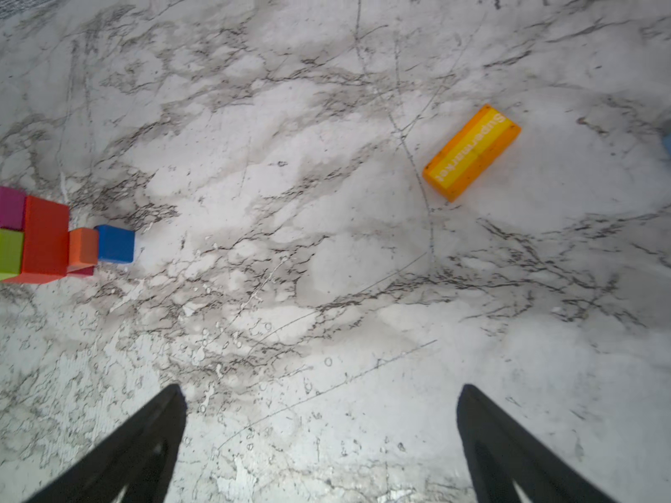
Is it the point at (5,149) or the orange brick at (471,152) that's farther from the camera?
The point at (5,149).
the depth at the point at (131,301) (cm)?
25.9cm.
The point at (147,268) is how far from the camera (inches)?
10.2in.
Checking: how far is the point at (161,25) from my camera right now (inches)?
12.1in.
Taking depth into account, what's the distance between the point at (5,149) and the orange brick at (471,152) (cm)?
56.8cm.
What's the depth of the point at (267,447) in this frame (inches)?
8.1in.
